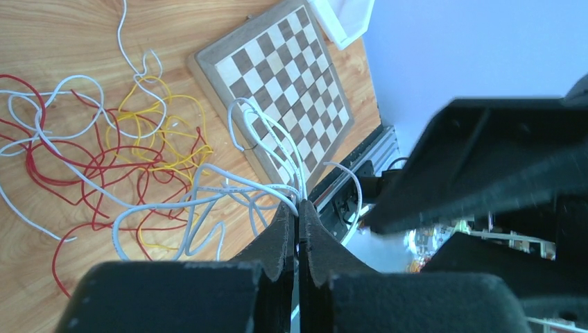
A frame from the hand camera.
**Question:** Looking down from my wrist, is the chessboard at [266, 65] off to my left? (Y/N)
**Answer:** Y

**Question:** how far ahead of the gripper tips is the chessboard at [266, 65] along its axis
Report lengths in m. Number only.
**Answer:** 0.331

